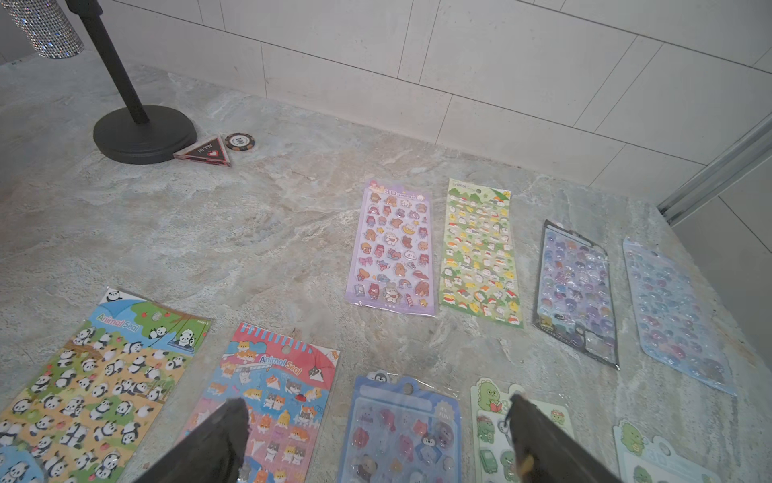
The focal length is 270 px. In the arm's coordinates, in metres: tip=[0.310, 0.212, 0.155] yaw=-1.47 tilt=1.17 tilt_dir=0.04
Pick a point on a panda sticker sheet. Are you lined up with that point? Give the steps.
Panda sticker sheet: pixel (76, 423)
Where the gripper would land if it went straight down: (348, 459)
Offset right in the image: about -0.197 m
Offset up in the image: about 0.015 m
Image right, in the arm's axes = (cos(yaw), sin(yaw)) = (cos(-1.47), sin(-1.47)) = (0.101, -0.995)
Image up, in the arm's axes = (-sin(yaw), cos(yaw)) = (0.995, 0.101)
Move = offset right * image right + offset up * image up = -0.197 * (0.101, -0.995) + 0.015 * (0.995, 0.101) = (-0.005, 0.198) m
New position = tip + move = (0.310, 0.212) + (-0.005, 0.198) = (0.305, 0.410) m
Distance to move = sqrt((-0.005)^2 + 0.198^2) = 0.198 m
Lined up (within 0.02 m)? 0.198 >= 0.02, so no
